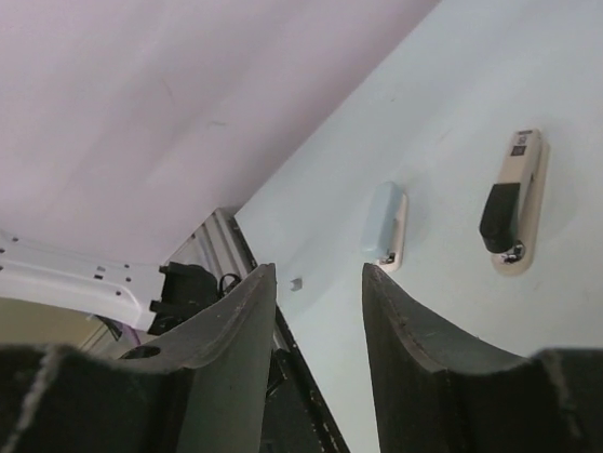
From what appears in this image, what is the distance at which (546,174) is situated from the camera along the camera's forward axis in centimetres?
41.8

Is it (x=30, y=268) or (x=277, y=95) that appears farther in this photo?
(x=277, y=95)

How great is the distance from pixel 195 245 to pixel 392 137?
41.5 cm

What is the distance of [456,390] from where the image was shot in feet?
0.154

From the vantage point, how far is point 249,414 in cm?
9.6

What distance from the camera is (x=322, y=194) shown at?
0.646 m

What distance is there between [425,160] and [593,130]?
189 mm

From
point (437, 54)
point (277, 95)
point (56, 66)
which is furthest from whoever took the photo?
point (277, 95)

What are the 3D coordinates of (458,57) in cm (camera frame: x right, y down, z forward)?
(23.0, -24.7, 60.3)

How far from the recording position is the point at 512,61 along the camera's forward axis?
528 millimetres

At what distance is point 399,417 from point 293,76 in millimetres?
693

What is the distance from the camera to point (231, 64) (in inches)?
26.23

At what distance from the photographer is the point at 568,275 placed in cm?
35.5

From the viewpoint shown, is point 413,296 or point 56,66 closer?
point 413,296

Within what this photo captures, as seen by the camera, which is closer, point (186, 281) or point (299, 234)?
point (186, 281)

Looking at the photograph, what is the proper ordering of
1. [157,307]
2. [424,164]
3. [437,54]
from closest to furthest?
1. [157,307]
2. [424,164]
3. [437,54]

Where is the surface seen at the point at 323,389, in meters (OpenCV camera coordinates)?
(0.025, 0.179, 0.463)

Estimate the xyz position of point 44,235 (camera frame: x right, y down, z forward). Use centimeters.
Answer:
(-42.2, 1.4, 71.0)

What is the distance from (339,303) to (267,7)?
458mm

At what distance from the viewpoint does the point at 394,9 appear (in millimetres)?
706

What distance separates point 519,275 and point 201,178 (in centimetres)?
54.0

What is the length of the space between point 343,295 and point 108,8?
0.496 metres

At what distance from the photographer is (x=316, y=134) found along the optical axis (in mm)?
746
